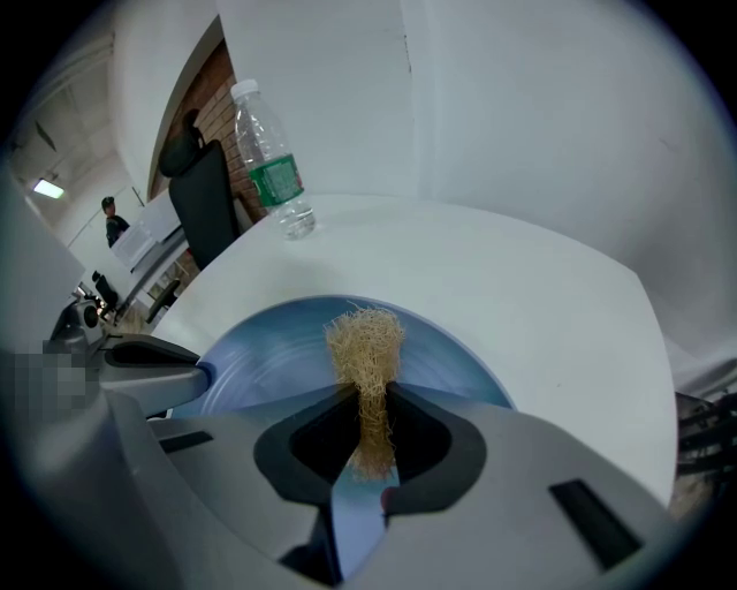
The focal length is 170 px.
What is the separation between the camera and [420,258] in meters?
0.190

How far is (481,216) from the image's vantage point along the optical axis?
0.762 ft

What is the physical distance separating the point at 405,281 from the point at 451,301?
0.160 feet

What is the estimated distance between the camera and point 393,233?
0.748 feet

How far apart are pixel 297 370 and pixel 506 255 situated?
250 millimetres

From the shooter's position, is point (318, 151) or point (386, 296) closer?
point (386, 296)

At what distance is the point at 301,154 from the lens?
1.049ft

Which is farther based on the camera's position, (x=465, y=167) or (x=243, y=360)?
(x=465, y=167)

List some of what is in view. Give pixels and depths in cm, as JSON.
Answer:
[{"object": "bottle", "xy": [268, 161], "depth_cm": 16.4}, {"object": "plate", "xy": [278, 346], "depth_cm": 13.1}]

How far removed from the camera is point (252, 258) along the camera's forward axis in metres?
0.251

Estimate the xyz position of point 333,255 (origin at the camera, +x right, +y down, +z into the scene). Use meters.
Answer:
(-0.049, -0.050, 0.218)

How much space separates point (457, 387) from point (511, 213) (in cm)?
32.0

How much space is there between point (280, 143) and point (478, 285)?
28.5 centimetres

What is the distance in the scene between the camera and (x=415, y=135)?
214 millimetres

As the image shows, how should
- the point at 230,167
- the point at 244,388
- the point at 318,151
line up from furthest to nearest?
the point at 230,167, the point at 318,151, the point at 244,388

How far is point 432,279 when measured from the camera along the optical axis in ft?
0.559

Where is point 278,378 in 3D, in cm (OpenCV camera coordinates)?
(-7.7, 7.0, 12.5)

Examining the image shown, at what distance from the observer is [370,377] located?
0.093 meters
